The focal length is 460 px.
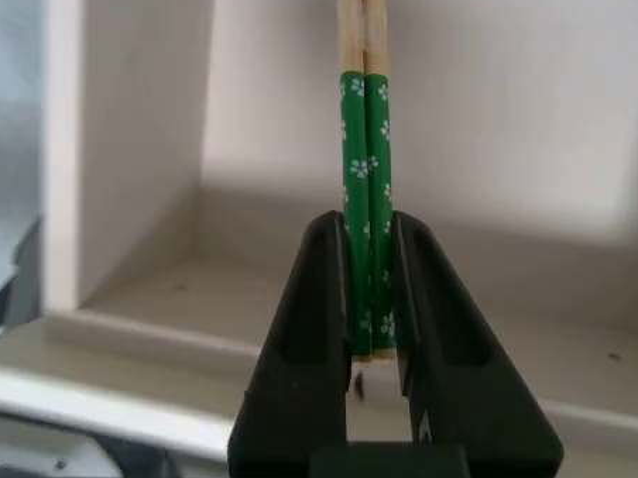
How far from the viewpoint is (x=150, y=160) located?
11.62 inches

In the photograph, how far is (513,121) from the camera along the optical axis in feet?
1.005

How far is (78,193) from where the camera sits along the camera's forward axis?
249mm

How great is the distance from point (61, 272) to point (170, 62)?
0.145 m

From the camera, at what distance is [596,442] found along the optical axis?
0.650 feet

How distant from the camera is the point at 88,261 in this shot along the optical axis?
25.9 cm

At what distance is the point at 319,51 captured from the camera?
31.0 centimetres

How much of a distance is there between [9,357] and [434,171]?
0.876 feet

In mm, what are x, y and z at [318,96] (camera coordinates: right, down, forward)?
(0, -97, 314)

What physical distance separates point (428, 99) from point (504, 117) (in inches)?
2.09

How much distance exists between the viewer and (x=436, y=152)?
31.6cm

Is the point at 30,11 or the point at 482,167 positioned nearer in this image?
the point at 482,167

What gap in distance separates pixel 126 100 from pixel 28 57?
0.607m

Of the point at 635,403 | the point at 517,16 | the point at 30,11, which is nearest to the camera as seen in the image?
the point at 635,403

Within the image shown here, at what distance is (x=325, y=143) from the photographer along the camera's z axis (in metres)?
0.315

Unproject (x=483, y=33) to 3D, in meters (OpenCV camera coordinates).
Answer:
(0.109, -0.136, 0.298)

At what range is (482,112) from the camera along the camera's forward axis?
308 mm

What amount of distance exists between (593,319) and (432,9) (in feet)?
0.811

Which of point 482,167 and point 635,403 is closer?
point 635,403

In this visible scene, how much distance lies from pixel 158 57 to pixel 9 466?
322 millimetres

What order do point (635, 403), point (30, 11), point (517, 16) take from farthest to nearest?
point (30, 11) > point (517, 16) > point (635, 403)

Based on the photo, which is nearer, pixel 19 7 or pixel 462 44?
pixel 462 44

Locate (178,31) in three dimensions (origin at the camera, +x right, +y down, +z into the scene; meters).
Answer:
(-0.091, -0.135, 0.299)
